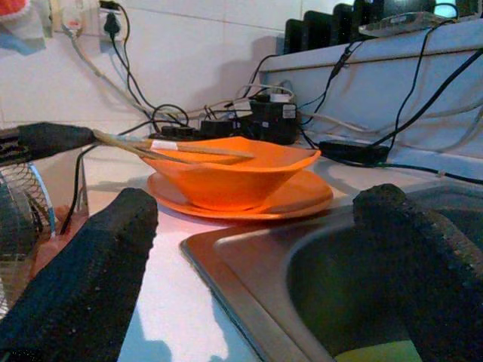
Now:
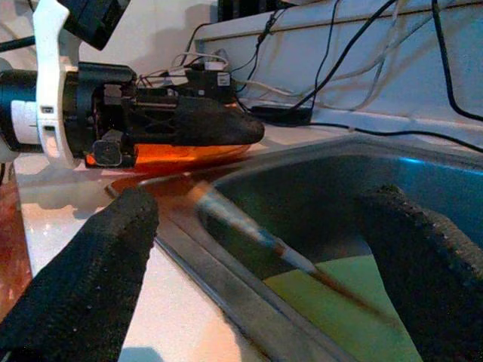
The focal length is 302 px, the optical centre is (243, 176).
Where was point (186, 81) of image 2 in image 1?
[251, 112]
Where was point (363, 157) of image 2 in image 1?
[466, 213]
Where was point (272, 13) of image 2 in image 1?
[346, 46]
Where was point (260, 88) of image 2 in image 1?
[328, 122]
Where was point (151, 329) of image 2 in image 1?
out of view
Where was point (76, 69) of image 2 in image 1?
moved
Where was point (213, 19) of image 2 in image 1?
[280, 51]
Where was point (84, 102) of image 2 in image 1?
moved
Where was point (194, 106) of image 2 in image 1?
moved
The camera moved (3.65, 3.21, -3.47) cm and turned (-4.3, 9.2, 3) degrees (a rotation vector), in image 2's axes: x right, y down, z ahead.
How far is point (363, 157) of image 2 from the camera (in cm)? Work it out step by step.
Match in image 1: (466, 213)
Lens distortion: small
Without the rotation = (466, 213) rotated by (4.3, -9.2, -3) degrees = (399, 178)
Disparity in x = 399 − 363 = 36 px
Pixels from centre = 399 − 243 = 156 px
Depth = (focal length × move right − pixels from centre × move ahead) ÷ disparity = (302 × 3.65 − 156 × (-3.47)) ÷ 36 = (1102.3 − (-541.32)) ÷ 36 = 1643.62 ÷ 36 = 45.7 cm
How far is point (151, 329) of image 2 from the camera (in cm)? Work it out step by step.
Match in image 1: out of view, so can't triangulate
Depth by eye ≈ 13.5 cm
